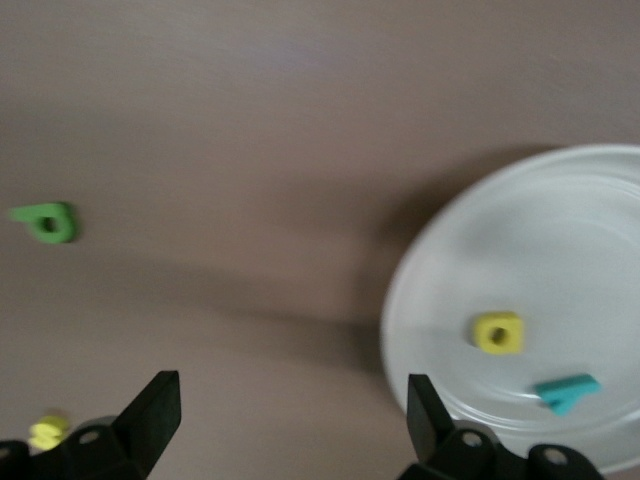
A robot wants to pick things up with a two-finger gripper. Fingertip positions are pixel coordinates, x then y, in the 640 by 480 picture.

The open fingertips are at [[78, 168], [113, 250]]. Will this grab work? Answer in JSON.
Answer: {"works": false, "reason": "misses"}

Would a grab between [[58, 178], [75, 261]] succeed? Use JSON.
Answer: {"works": true}

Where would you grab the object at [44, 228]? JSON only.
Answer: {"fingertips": [[38, 184], [58, 255]]}

